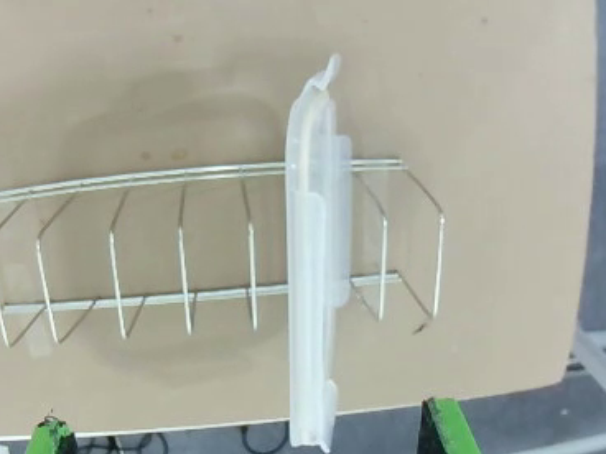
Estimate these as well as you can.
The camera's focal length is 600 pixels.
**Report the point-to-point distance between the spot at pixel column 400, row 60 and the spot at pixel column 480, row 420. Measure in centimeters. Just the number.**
144.1

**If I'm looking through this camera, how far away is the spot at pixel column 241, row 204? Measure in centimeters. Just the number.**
41.4

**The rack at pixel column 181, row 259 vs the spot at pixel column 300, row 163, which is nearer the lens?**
spot at pixel column 300, row 163

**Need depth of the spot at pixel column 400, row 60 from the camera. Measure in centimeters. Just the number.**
39.7

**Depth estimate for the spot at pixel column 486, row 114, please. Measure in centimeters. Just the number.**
41.3

